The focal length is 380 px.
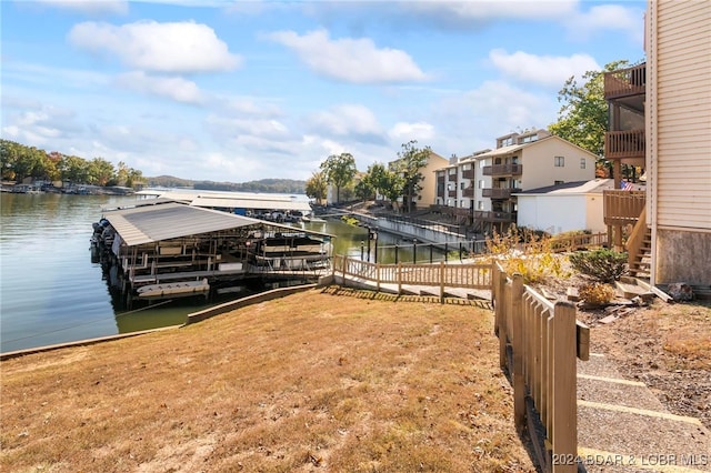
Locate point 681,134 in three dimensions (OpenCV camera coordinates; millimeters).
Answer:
(8785, -2739, 10367)

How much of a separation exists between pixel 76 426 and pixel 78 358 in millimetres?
5269

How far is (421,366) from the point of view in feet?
20.8

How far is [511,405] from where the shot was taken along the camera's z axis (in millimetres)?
4840

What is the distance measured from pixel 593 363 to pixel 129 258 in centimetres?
2419

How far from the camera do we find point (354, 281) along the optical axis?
1580 centimetres

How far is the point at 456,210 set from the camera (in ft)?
171

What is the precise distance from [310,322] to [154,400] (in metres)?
4.89

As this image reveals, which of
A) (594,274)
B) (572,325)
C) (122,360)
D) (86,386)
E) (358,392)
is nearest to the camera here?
(572,325)

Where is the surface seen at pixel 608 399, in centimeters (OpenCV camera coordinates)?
(326, 210, 496)

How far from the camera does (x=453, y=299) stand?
12133 mm

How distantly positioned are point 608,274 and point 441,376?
912cm

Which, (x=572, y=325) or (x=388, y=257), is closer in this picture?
(x=572, y=325)

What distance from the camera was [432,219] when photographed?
193ft

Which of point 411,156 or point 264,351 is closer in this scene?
point 264,351

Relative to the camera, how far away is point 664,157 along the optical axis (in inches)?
422

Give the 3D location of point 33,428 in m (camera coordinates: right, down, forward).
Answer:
(-4.85, 2.89, 5.80)

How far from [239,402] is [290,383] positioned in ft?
2.73

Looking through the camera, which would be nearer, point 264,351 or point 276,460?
point 276,460

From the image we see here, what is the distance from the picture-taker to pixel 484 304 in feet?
35.5

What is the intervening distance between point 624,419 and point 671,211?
8758mm

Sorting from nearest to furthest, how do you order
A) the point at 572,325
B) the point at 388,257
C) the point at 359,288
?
the point at 572,325
the point at 359,288
the point at 388,257

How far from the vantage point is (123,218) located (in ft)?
97.6
